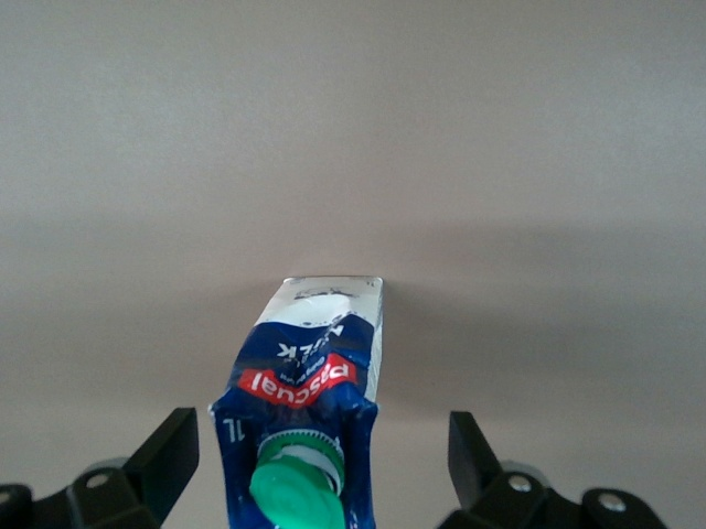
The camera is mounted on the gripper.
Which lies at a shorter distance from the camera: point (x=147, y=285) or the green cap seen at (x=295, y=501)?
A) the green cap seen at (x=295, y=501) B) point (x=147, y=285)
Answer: A
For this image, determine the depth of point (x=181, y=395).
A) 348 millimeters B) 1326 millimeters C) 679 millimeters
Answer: A
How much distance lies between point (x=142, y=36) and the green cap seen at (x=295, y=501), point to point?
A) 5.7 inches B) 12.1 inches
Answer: B
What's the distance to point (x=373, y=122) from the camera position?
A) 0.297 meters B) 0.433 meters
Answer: A
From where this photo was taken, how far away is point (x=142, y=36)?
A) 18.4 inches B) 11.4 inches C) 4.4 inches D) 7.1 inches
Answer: B
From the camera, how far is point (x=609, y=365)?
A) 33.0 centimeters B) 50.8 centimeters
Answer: A
